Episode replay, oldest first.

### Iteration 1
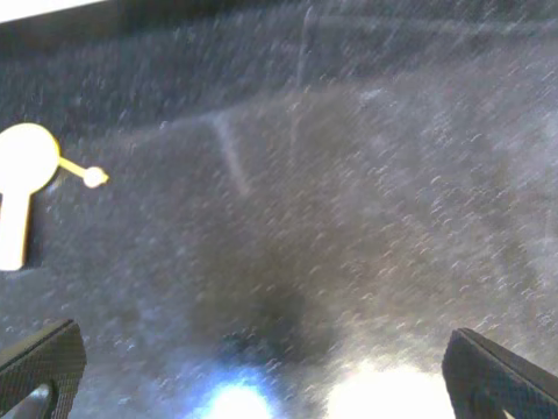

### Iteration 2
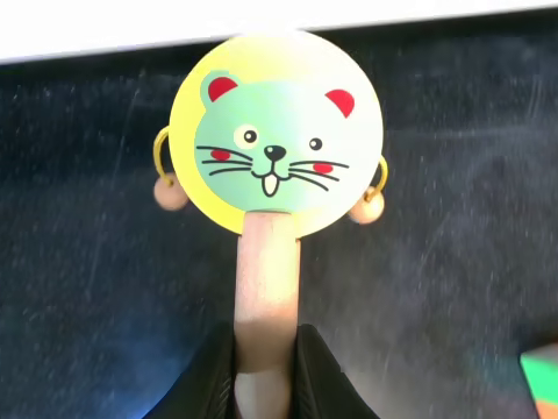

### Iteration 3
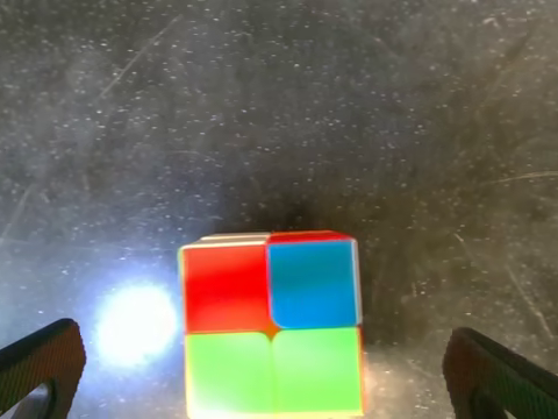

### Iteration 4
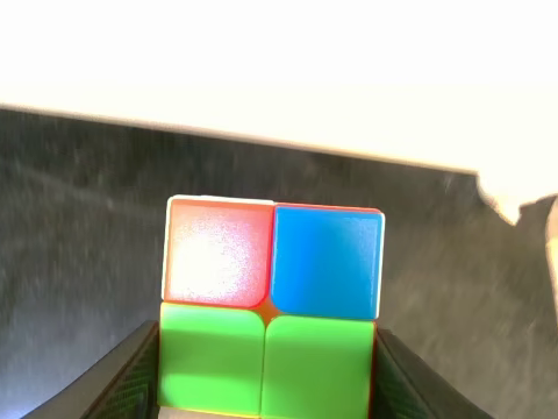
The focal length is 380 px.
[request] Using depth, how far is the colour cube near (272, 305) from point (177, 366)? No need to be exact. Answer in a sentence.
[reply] The estimated distance from point (177, 366) to the colour cube near (272, 305) is 0.03 m.
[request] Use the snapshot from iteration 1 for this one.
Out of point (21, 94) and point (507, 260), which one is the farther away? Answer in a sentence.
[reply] As for point (21, 94) and point (507, 260), the farther away is point (21, 94).
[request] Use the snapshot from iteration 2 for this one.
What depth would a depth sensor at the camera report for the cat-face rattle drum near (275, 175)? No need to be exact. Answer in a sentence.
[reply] Along the camera's viewing axis, the cat-face rattle drum near (275, 175) is 0.10 m out.
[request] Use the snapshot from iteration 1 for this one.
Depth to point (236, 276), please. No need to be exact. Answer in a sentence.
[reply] From the look of it, point (236, 276) is 0.25 m from the camera.
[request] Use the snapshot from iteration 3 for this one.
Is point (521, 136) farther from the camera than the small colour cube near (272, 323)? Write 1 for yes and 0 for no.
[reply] 1
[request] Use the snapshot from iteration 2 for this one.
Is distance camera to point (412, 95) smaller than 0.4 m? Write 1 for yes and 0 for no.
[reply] 1
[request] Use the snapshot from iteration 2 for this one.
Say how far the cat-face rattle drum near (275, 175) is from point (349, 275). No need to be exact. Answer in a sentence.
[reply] In the real scene, the cat-face rattle drum near (275, 175) and point (349, 275) are separated by 0.15 m, point to point.
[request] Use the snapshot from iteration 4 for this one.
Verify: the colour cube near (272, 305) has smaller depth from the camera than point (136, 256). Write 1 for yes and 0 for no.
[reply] 1
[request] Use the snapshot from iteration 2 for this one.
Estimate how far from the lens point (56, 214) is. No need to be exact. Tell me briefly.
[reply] Point (56, 214) appears at a camera distance of 0.21 m.
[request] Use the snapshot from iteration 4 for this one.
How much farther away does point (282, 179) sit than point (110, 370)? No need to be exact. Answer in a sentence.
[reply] The difference in camera distance, point (282, 179) minus point (110, 370), is 0.23 m.
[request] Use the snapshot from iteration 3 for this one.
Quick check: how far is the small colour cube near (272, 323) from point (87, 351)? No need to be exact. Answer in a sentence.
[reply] distance from the small colour cube near (272, 323) to point (87, 351) is roughly 0.10 m
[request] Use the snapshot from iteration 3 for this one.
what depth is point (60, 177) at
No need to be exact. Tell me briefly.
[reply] The depth of point (60, 177) is 0.16 m.
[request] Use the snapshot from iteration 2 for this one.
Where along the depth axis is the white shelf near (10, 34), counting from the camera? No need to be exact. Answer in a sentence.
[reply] The image puts the white shelf near (10, 34) at a depth of 0.14 m.
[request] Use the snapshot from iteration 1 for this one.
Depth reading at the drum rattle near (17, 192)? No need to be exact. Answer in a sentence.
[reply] The scene depth at the drum rattle near (17, 192) is 0.26 m.
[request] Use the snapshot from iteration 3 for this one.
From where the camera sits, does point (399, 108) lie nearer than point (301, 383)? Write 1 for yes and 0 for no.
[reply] 0
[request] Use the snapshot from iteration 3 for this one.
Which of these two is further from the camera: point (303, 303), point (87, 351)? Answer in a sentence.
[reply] Of point (303, 303) and point (87, 351), the more distant from the viewpoint is point (87, 351).
